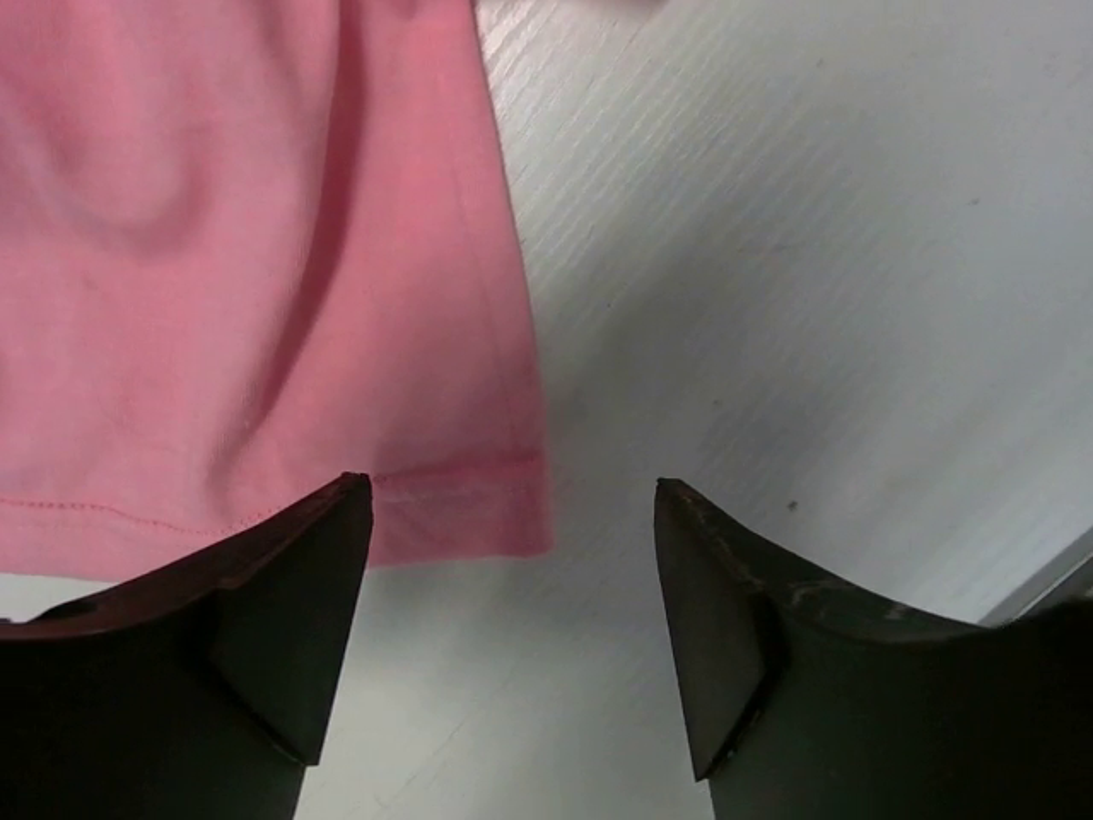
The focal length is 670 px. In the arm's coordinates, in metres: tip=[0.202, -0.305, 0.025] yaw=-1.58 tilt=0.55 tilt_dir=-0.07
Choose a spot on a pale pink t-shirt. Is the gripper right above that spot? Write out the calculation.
Pale pink t-shirt: pixel (263, 291)
Where the gripper would land: (509, 467)
Error right in the image ≈ -0.053 m
Error up in the image ≈ 0.044 m
Image right, in the arm's axes = (cos(yaw), sin(yaw)) = (cos(-1.58), sin(-1.58)) = (-0.009, -1.000)
Image up, in the arm's axes = (-sin(yaw), cos(yaw)) = (1.000, -0.009)
Move = error right × image right + error up × image up = -0.053 × (-0.009, -1.000) + 0.044 × (1.000, -0.009) = (0.044, 0.053) m
New position = tip + move = (0.202, -0.305) + (0.044, 0.053) = (0.246, -0.252) m
Distance to move = √(0.044² + 0.053²) = 0.069 m
Lined up (within 0.02 m)? 0.069 ≥ 0.02, so no
